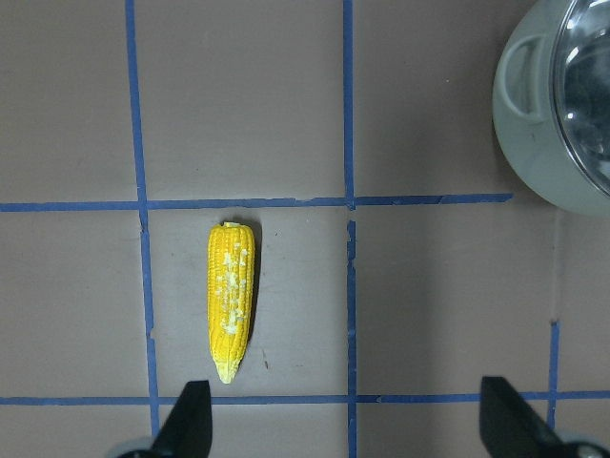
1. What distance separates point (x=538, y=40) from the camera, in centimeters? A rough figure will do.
About 37cm.
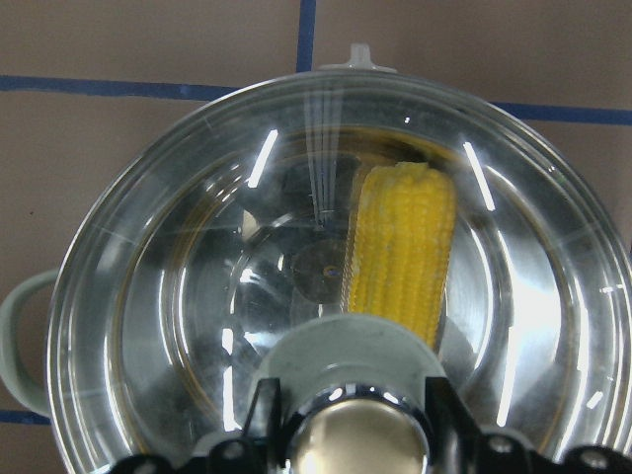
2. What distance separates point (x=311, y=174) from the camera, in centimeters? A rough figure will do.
About 25cm.
